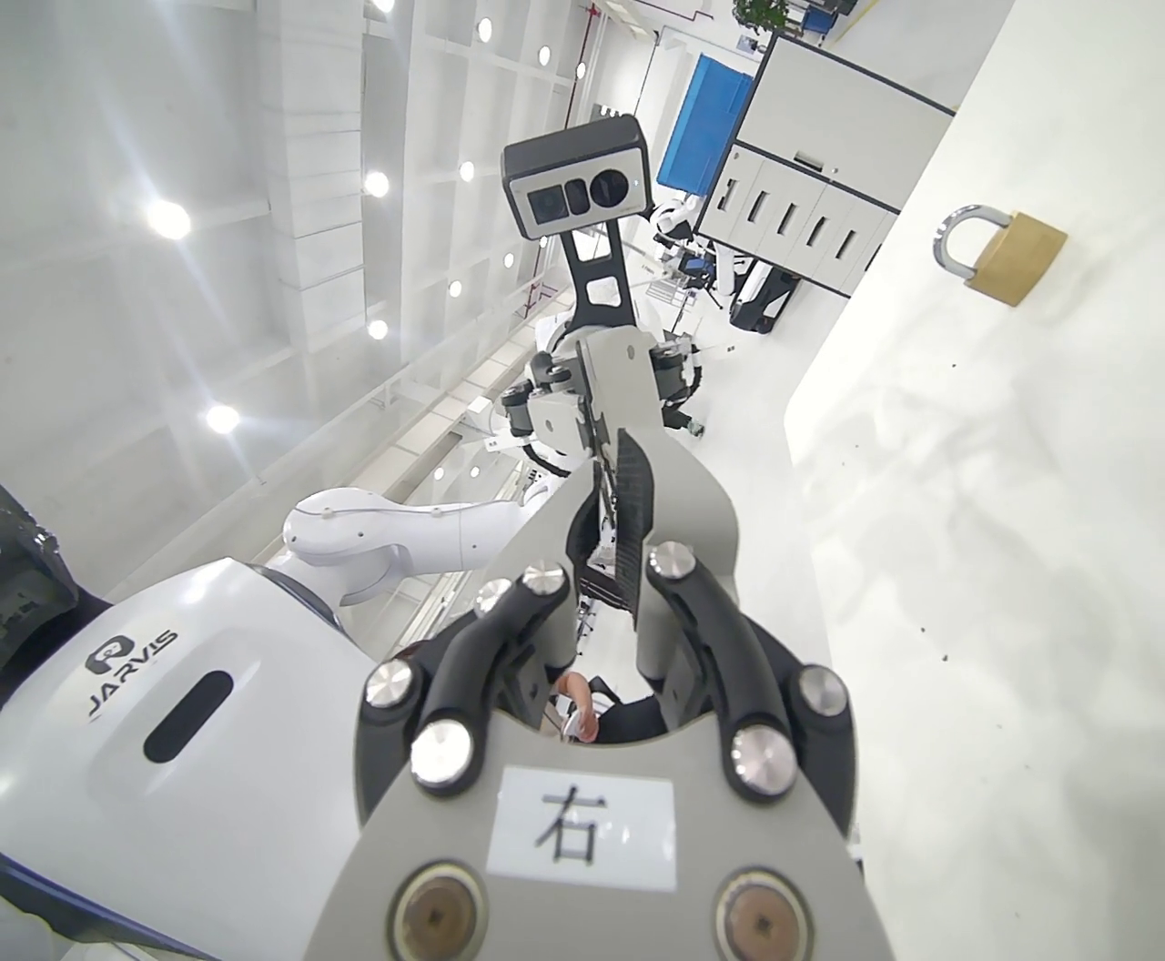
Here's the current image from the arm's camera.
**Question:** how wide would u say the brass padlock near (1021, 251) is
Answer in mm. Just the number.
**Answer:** 42

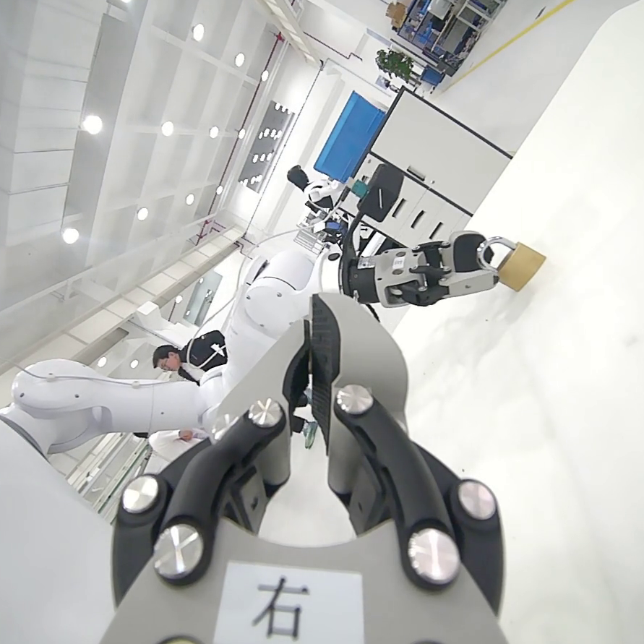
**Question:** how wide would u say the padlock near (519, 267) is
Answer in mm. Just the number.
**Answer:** 38

